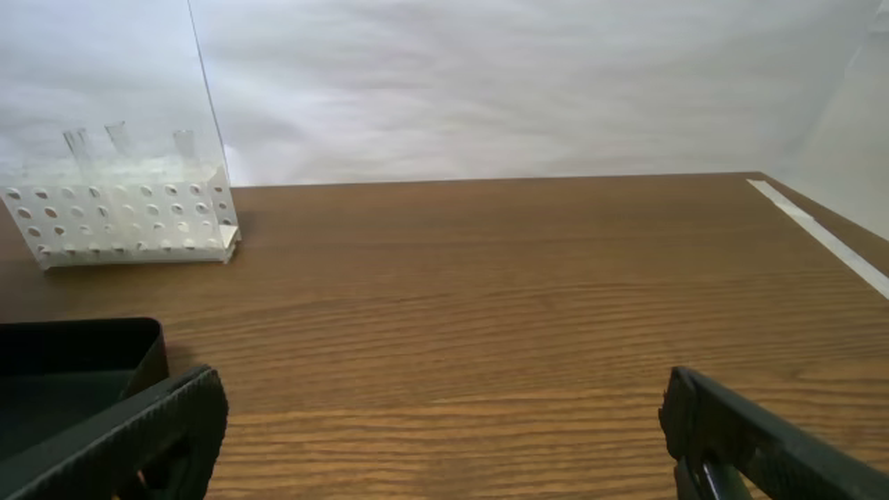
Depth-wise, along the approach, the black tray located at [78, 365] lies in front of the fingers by 13.7 cm.
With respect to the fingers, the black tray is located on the left.
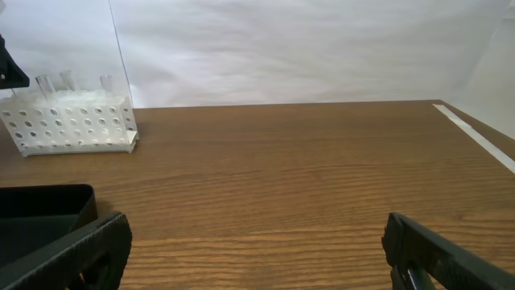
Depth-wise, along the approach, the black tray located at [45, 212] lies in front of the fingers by 13.7 cm.
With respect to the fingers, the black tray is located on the left.
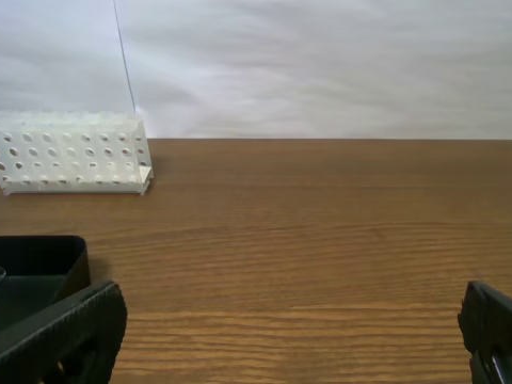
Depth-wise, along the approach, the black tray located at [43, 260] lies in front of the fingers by 15.0 cm.
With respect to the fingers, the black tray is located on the left.
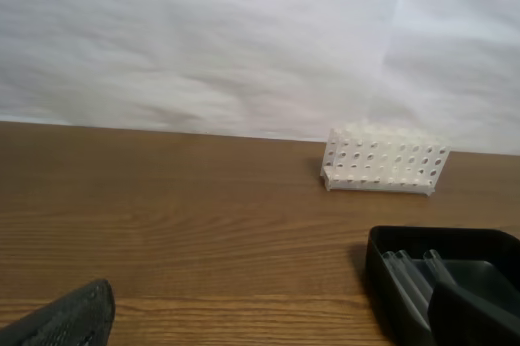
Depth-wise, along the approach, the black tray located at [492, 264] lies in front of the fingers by 23.4 cm.
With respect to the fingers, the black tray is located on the right.
